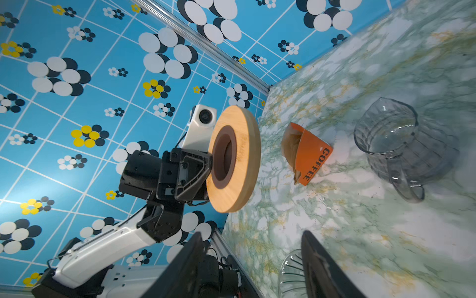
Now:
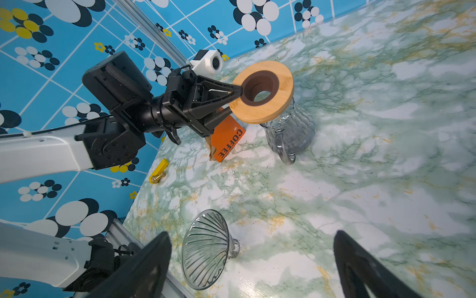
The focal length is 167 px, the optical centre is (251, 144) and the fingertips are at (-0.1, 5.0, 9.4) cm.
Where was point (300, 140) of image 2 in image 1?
[432, 165]
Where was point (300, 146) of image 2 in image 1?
[432, 174]
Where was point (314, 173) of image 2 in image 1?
[468, 217]
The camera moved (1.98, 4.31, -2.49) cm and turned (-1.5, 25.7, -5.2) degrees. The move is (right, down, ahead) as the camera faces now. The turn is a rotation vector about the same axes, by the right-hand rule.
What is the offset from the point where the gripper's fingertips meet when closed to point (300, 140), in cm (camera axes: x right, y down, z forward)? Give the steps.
In image 1: (432, 165)
Lens distortion: small
With the camera's turn undone = (432, 165) rotated by (1.5, -25.7, 5.2) degrees = (315, 165)
Shift in y = 165 − 140 = 25 px
Pixels from centre = 165 − 144 = 21 px
Depth = (focal length × move down − pixels from centre × move ahead) / shift = (167 × 4.31 − 21 × (-2.49)) / 25 = (719.77 − (-52.29)) / 25 = 772.06 / 25 = 30.9 cm
Right of the camera = (x − centre x) × depth / focal length = (300 − 251) × 30.9 / 167 = 9.1 cm
Down from the camera = (y − centre y) × depth / focal length = (140 − 144) × 30.9 / 167 = -0.7 cm
From the fingertips = (right, down, depth) − fingertips = (9.1, -0.7, 30.9) − (-0.1, 5.0, 9.4) = (9.2, -5.7, 21.5) cm
Between the fingers? no
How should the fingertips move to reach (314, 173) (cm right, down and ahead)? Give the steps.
In image 1: (468, 217)
Lens distortion: small
With the camera's turn undone = (468, 217) rotated by (1.5, -25.7, 5.2) degrees = (330, 200)
Shift in y = 200 − 173 = 27 px
Pixels from centre = 200 − 144 = 56 px
Depth = (focal length × move down − pixels from centre × move ahead) / shift = (167 × 4.31 − 56 × (-2.49)) / 27 = (719.77 − (-139.44)) / 27 = 859.21 / 27 = 31.8 cm
Right of the camera ≈ 12.1 cm
Down from the camera ≈ 5.1 cm
From the fingertips = (right, down, depth) − fingertips = (12.1, 5.1, 31.8) − (-0.1, 5.0, 9.4) = (12.2, 0.1, 22.4) cm
Between the fingers? no
